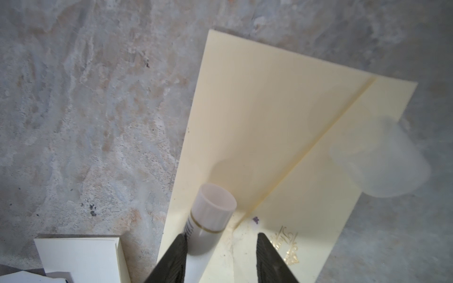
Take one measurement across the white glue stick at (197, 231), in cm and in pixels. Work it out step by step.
True size ≈ 2.2 cm
Endpoints: (184, 225), (217, 242)
Apparent size = √((217 − 184)² + (242 − 225)²) = 37 px
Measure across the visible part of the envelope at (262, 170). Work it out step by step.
True size ≈ 11.3 cm
Endpoints: (182, 149), (358, 195)
Apparent size = √((358 − 182)² + (195 − 149)²) = 182 px
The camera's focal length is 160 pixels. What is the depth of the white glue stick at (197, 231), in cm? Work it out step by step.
Depth = focal length × true size / apparent size = 160 × 2.2 / 37 = 9.5 cm
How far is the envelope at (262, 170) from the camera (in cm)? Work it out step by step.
Depth = focal length × true size / apparent size = 160 × 11.3 / 182 = 9.9 cm
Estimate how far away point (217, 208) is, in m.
0.09
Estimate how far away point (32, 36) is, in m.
0.13
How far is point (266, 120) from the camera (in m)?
0.10
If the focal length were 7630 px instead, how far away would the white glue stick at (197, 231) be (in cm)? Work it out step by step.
Depth = focal length × true size / apparent size = 7630 × 2.2 / 37 = 453.7 cm
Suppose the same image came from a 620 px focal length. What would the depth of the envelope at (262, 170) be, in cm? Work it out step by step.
Depth = focal length × true size / apparent size = 620 × 11.3 / 182 = 38.5 cm
